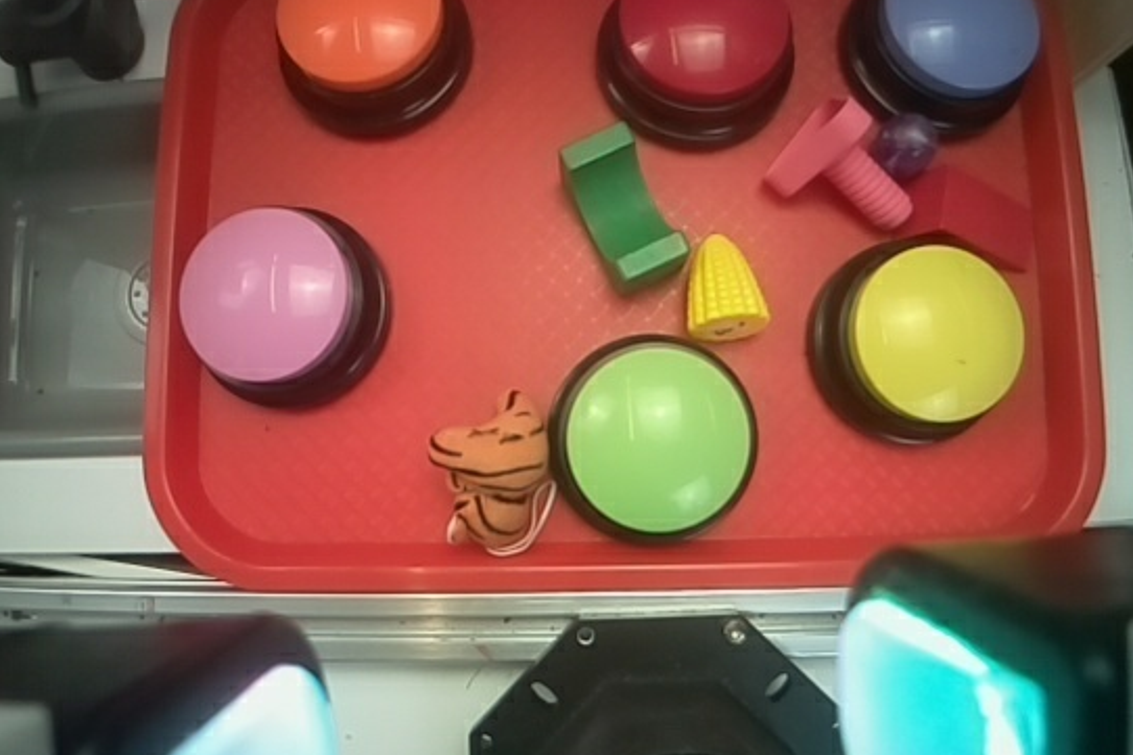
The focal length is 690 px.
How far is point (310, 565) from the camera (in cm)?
29.2
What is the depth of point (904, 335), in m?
0.270
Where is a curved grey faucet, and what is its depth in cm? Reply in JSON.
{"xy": [47, 7], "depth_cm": 28.9}
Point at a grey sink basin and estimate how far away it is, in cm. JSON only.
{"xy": [57, 318], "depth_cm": 31.5}
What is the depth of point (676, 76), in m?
0.279
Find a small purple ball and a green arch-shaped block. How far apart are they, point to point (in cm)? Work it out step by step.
Small purple ball: at (908, 149), depth ≈ 28.3 cm
Green arch-shaped block: at (626, 208), depth ≈ 29.3 cm
Gap across the image ≈ 12.1 cm
Depth gap = 29.3 − 28.3 = 1.0 cm
Straight-line distance = √(gap across the image² + depth gap²) = √(12.1² + 1.0²) = 12.1 cm
